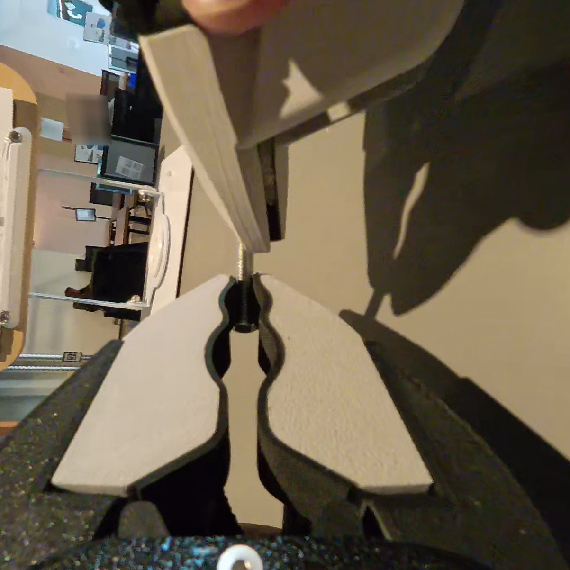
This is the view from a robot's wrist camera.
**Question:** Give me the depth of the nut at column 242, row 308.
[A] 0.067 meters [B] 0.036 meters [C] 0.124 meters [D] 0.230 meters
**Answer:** C

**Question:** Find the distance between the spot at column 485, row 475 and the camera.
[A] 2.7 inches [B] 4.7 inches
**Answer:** A

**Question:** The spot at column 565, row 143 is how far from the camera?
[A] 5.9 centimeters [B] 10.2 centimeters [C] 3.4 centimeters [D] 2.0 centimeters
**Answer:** B

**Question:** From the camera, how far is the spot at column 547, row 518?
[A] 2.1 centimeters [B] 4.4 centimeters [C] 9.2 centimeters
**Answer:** C

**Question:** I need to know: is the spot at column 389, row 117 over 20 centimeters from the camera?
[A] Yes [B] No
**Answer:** B

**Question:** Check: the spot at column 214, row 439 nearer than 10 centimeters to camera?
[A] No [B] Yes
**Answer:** B

